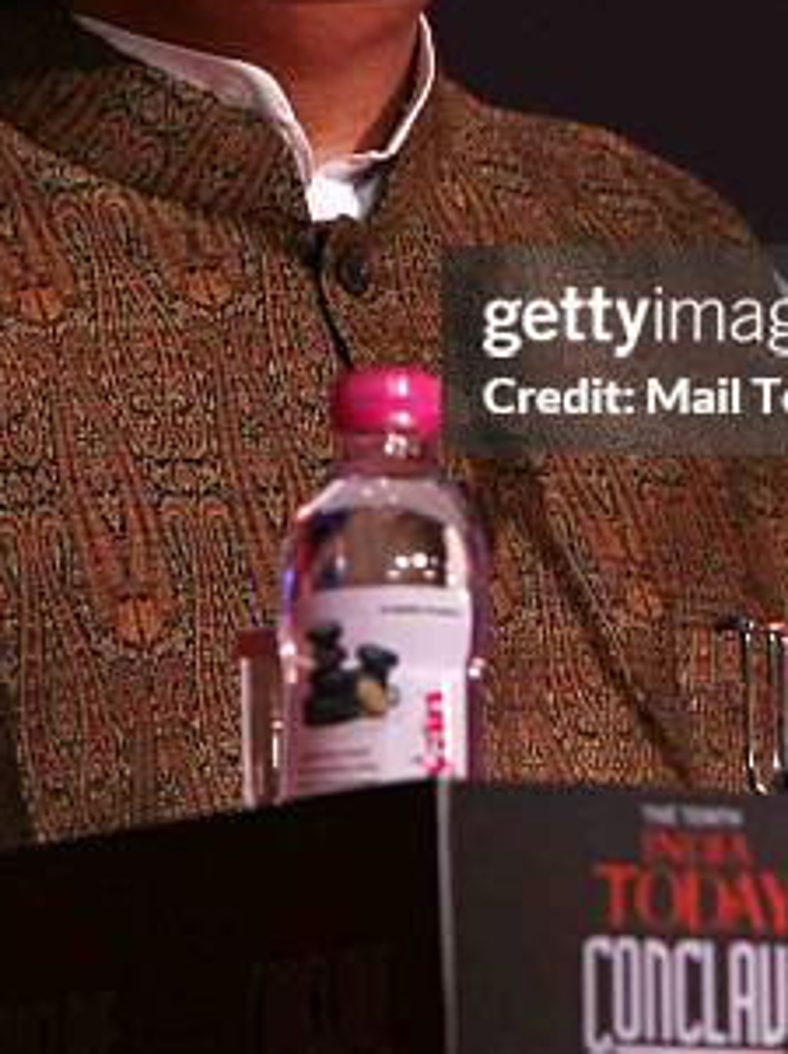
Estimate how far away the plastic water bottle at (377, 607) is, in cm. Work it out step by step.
Edge pixels: (380, 366), (380, 787)
Physical span: about 14.4 cm
Span in the image = 787 - 366 = 421 px
Focal length: about 10050 px
Distance from the camera = focal length * physical span / span in the image = 10050 * 14.4 / 421 = 343.8 cm
